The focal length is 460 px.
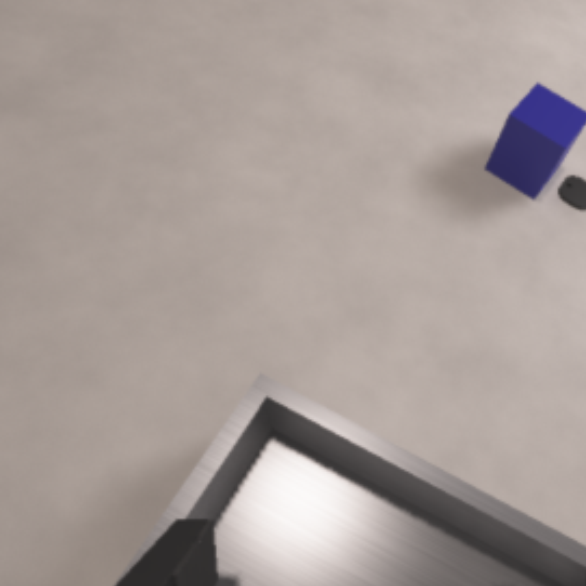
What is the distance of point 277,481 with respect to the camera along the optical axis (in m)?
0.204

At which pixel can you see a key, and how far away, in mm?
(584, 197), 308 mm

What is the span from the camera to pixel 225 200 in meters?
0.306

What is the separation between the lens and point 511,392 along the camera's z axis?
0.230 meters

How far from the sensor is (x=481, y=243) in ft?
0.949

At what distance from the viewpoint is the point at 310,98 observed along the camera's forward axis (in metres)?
0.359

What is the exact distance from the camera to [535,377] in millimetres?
235

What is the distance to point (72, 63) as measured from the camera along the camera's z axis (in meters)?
0.369

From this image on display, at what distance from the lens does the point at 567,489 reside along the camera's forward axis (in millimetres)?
198
